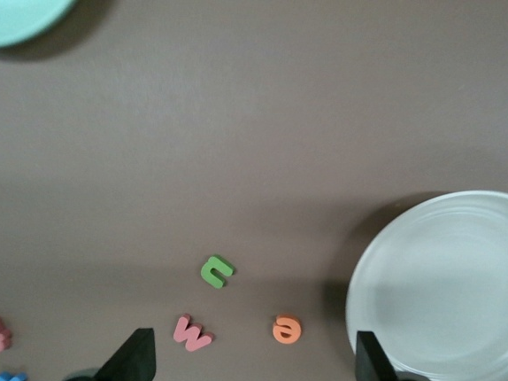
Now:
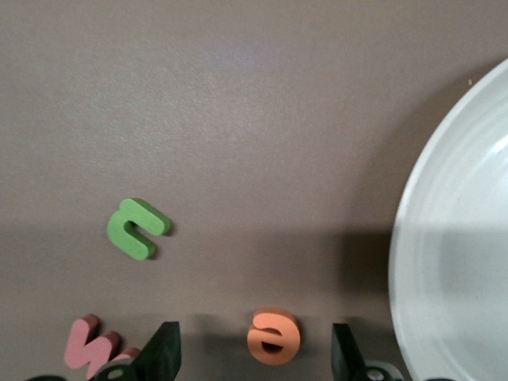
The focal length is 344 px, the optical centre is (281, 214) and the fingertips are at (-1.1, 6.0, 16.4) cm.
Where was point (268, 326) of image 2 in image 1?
[284, 324]
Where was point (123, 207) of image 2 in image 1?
[210, 261]
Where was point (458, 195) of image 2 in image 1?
[384, 266]
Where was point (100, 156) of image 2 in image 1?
[197, 233]
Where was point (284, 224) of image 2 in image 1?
[294, 274]
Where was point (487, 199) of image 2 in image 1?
[399, 268]
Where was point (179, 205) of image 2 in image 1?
[239, 260]
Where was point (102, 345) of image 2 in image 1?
[194, 330]
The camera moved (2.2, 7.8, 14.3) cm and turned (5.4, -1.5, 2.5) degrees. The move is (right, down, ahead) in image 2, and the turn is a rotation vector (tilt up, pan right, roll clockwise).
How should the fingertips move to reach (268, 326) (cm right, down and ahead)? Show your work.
Match in image 1: (284, 324)
Lens distortion: small
With the camera's turn undone = (284, 324) rotated by (-5.4, 1.5, -2.5) degrees = (299, 361)
Shift in y = 361 − 326 = 35 px
Pixels from centre = 361 − 214 = 147 px
Depth = (focal length × move down − pixels from centre × move ahead) / shift = (344 × 7.8 − 147 × 14.3) / 35 = (2683.2 − 2102.1) / 35 = 581.1 / 35 = 16.6 cm
Right of the camera = (x − centre x) × depth / focal length = (268 − 281) × 16.6 / 344 = -0.6 cm
Down from the camera = (y − centre y) × depth / focal length = (326 − 214) × 16.6 / 344 = 5.4 cm
Offset = (right, down, depth) − fingertips = (-0.6, 5.4, 16.6) − (-1.1, 6.0, 16.4) = (0.5, -0.6, 0.2) cm
Between the fingers? yes
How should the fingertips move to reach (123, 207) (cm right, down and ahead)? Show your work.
Match in image 1: (210, 261)
Lens distortion: small
With the camera's turn undone = (210, 261) rotated by (-5.4, 1.5, -2.5) degrees = (221, 297)
Shift in x = 221 − 123 = 98 px
Pixels from centre = 221 − 281 = -60 px
Depth = (focal length × move right − pixels from centre × move ahead) / shift = (344 × 2.2 − (-60) × 14.3) / 98 = (756.8 − (-858)) / 98 = 1614.8 / 98 = 16.5 cm
Right of the camera = (x − centre x) × depth / focal length = (123 − 281) × 16.5 / 344 = -7.6 cm
Down from the camera = (y − centre y) × depth / focal length = (207 − 214) × 16.5 / 344 = -0.3 cm
Offset = (right, down, depth) − fingertips = (-7.6, -0.3, 16.5) − (-1.1, 6.0, 16.4) = (-6.5, -6.3, 0.1) cm
Between the fingers? no
